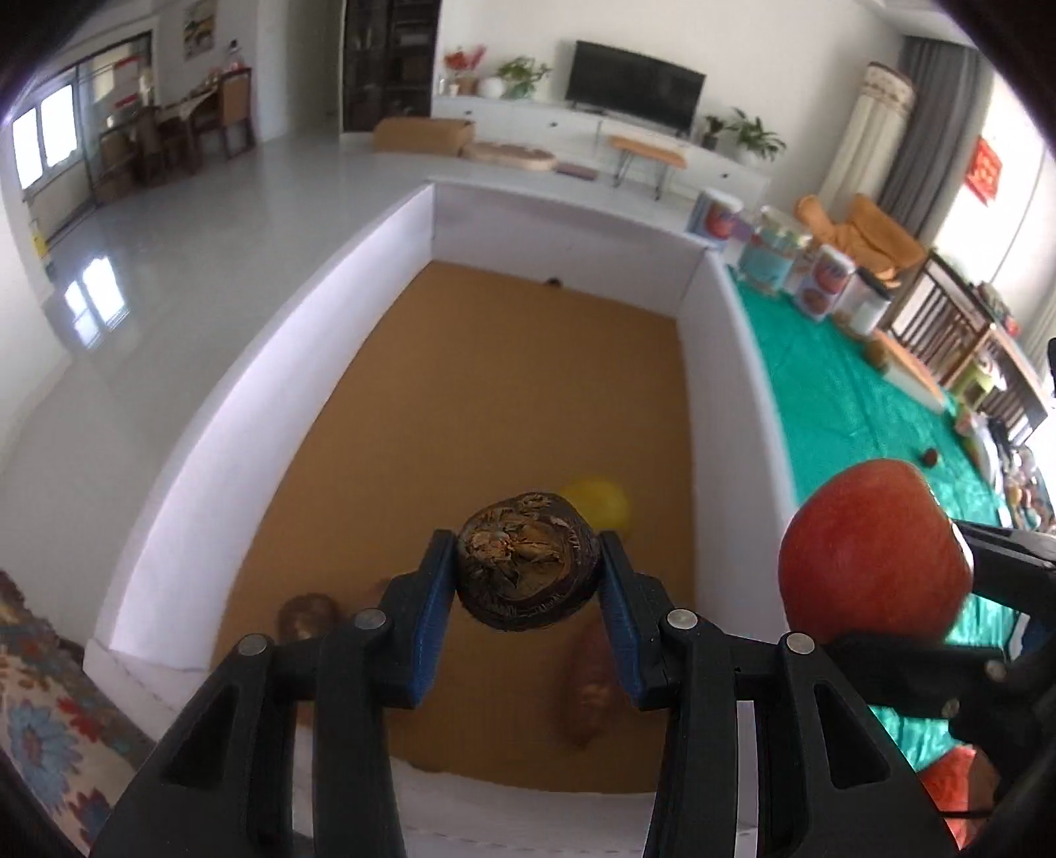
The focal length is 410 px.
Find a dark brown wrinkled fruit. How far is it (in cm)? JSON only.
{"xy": [529, 552], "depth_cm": 10.1}
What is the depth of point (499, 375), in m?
0.324
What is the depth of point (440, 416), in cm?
29.2
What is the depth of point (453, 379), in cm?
31.5
